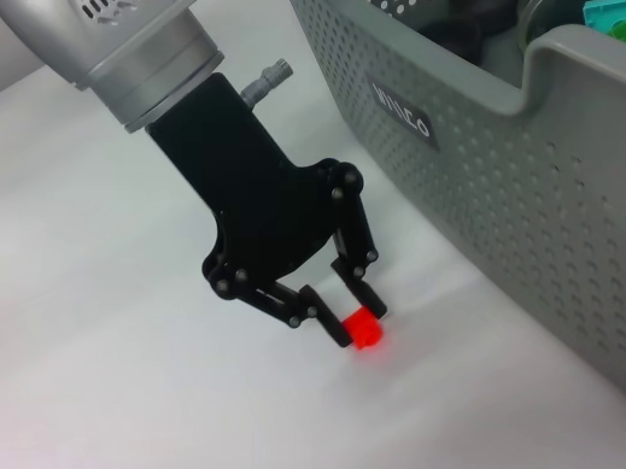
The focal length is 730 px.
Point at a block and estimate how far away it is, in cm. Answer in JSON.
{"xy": [369, 335], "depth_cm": 35.6}
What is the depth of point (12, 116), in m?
0.702
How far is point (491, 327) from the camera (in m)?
0.345
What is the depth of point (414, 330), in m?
0.360
